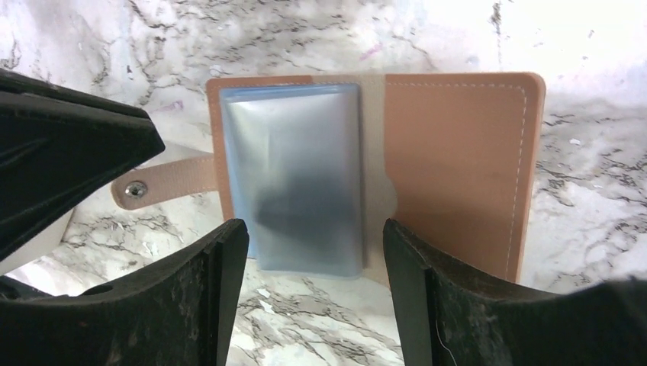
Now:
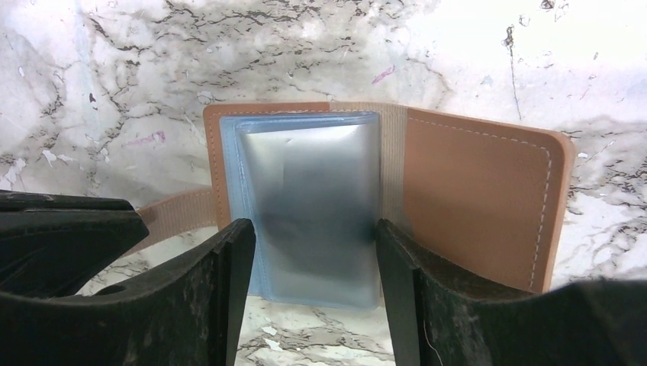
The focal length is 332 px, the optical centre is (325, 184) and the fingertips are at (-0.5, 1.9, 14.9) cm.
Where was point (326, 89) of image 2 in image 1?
[318, 65]
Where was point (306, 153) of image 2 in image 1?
[288, 122]
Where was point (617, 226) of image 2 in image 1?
[614, 223]
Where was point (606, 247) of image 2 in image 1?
[601, 245]
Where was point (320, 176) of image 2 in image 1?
[303, 145]
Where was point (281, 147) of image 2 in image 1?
[266, 116]
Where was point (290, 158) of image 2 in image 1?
[274, 127]
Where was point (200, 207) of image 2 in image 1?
[205, 172]
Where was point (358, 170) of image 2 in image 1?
[338, 141]
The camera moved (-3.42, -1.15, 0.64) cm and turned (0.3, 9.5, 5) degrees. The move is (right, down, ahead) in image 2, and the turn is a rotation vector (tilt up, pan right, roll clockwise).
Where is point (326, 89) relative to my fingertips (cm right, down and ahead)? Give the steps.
In image 1: (318, 65)
Lens distortion: small
Without the rotation = (318, 65) rotated by (-0.3, -9.5, -5) degrees = (252, 68)
Shift in x = 252 - 326 = -74 px
Pixels from centre = 252 - 325 = -73 px
Depth = (focal length * move right - pixels from centre * move ahead) / shift = (332 * (-3.42) - (-73) * 0.64) / (-74) = (-1135.44 - (-46.72)) / (-74) = -1088.72 / (-74) = 14.7 cm
Right of the camera = (x - centre x) * depth / focal length = (326 - 325) * 14.7 / 332 = 0.0 cm
Down from the camera = (y - centre y) * depth / focal length = (89 - 184) * 14.7 / 332 = -4.2 cm
Offset = (right, down, depth) - fingertips = (0.0, -4.2, 14.7) - (-0.5, 1.9, 14.9) = (0.5, -6.1, -0.2) cm
Would closing now pinch that exact spot? no
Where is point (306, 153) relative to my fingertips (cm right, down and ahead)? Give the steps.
In image 1: (288, 122)
Lens distortion: small
Without the rotation = (288, 122) rotated by (-0.3, -9.5, -5) degrees = (225, 128)
Shift in x = 225 - 306 = -81 px
Pixels from centre = 225 - 325 = -100 px
Depth = (focal length * move right - pixels from centre * move ahead) / shift = (332 * (-3.42) - (-100) * 0.64) / (-81) = (-1135.44 - (-64)) / (-81) = -1071.44 / (-81) = 13.2 cm
Right of the camera = (x - centre x) * depth / focal length = (306 - 325) * 13.2 / 332 = -0.8 cm
Down from the camera = (y - centre y) * depth / focal length = (153 - 184) * 13.2 / 332 = -1.2 cm
Offset = (right, down, depth) - fingertips = (-0.8, -1.2, 13.2) - (-0.5, 1.9, 14.9) = (-0.3, -3.1, -1.7) cm
Would closing now pinch that exact spot? no
